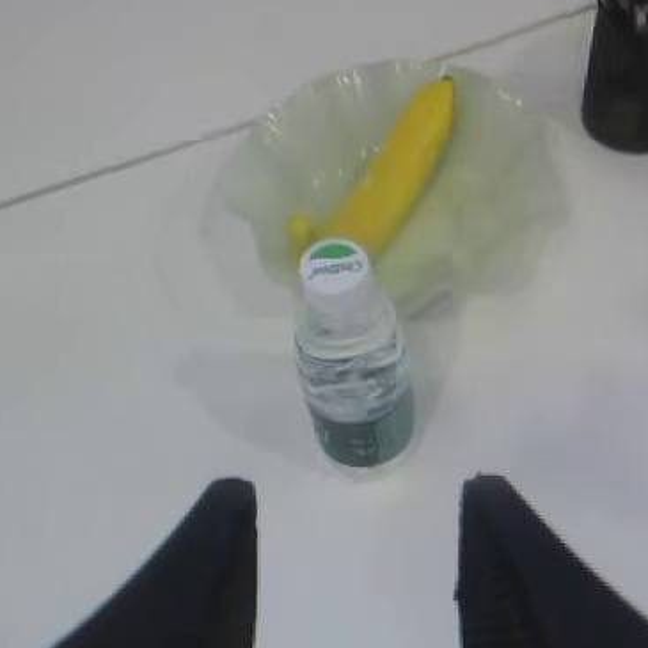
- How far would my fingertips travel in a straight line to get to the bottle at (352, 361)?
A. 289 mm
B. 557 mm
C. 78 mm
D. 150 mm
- A
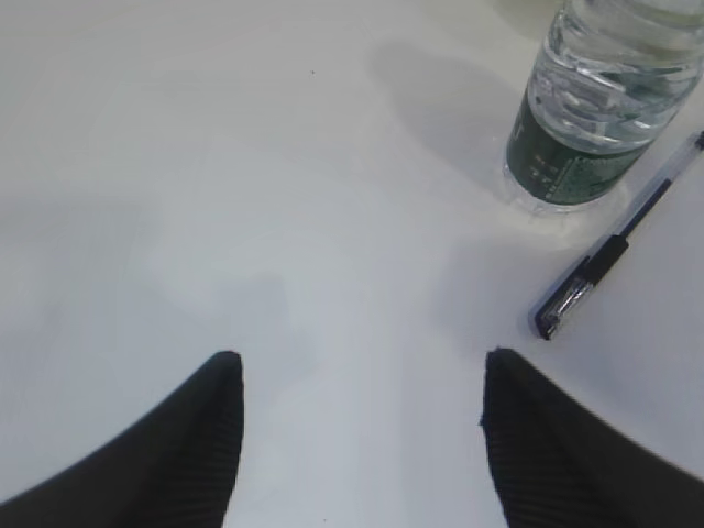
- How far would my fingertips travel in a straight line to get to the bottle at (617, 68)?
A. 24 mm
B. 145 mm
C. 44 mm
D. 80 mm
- B
